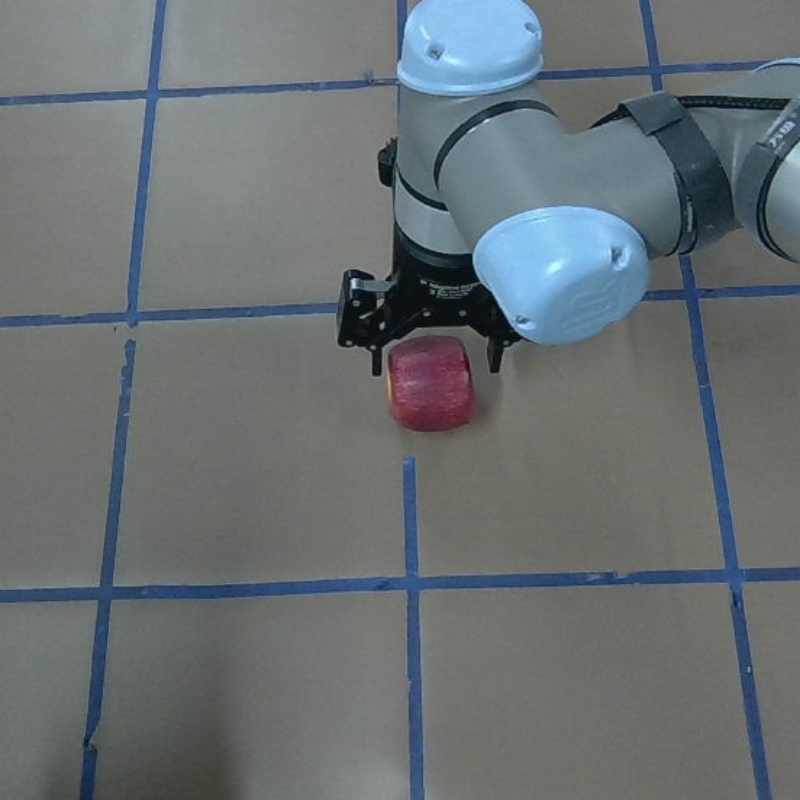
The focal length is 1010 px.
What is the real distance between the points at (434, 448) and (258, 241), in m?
0.251
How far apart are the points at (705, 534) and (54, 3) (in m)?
0.811
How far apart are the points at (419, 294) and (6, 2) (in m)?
0.641
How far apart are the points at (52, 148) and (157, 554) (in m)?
0.416
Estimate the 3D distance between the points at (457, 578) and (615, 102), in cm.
46.8
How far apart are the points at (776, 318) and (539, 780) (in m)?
0.422
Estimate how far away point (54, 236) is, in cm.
93.7
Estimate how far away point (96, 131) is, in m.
0.979
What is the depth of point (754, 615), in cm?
76.4
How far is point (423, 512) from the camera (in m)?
0.806
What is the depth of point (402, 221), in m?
0.639
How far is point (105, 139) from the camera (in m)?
0.978
